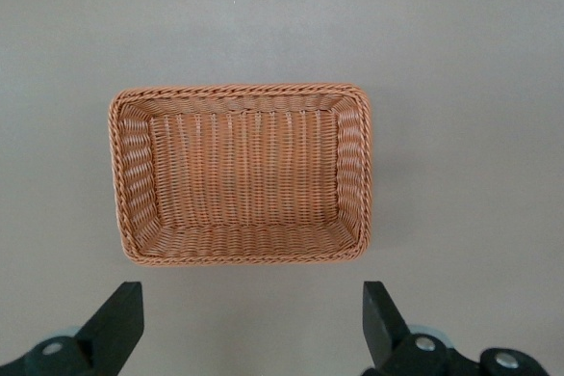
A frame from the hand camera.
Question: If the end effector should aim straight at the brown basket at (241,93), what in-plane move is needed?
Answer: 0.037 meters left and 0.105 meters up, roughly.

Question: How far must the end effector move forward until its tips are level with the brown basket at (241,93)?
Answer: About 0.324 meters along the axis.

